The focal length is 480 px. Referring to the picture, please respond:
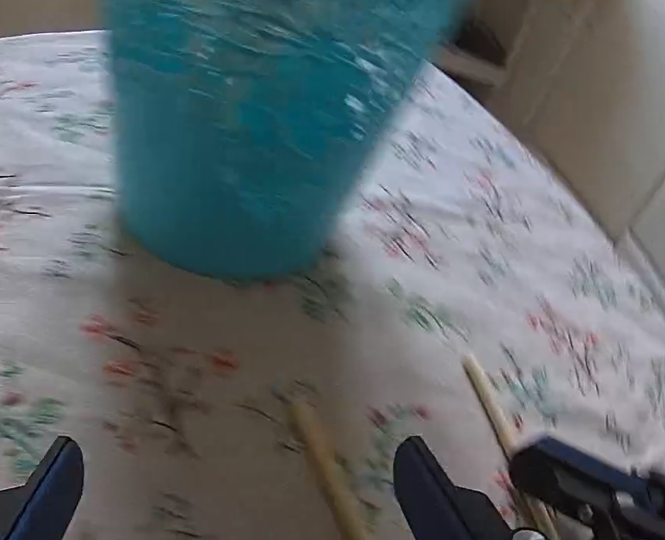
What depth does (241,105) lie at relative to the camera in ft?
0.408

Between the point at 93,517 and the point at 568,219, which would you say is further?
the point at 568,219

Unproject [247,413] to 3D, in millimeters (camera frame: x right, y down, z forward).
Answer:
(-27, 46, 146)

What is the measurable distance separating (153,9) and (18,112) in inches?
6.38

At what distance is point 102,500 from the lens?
0.109m

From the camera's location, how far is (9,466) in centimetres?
10.4

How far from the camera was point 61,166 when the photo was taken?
0.193 meters

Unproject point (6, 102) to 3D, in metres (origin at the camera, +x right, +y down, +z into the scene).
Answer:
(-0.179, -0.103, 0.213)

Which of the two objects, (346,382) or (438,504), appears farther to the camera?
(346,382)

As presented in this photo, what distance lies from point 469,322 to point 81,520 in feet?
0.577

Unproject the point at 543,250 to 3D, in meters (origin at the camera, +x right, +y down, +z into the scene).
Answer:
(0.135, -0.015, 0.281)

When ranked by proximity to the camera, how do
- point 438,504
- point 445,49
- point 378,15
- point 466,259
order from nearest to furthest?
point 438,504
point 378,15
point 466,259
point 445,49

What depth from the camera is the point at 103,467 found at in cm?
11.6

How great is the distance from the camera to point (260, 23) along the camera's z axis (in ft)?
0.347

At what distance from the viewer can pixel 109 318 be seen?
0.151 meters

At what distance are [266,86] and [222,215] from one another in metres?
0.053

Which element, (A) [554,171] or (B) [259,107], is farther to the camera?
(A) [554,171]

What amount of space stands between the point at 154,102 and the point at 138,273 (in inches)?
2.72

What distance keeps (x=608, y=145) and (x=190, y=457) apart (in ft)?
2.954

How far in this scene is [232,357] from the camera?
159 millimetres

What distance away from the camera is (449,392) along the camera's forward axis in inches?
7.13

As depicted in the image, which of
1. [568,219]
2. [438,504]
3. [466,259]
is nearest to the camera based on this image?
[438,504]

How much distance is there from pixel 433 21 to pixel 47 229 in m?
0.161
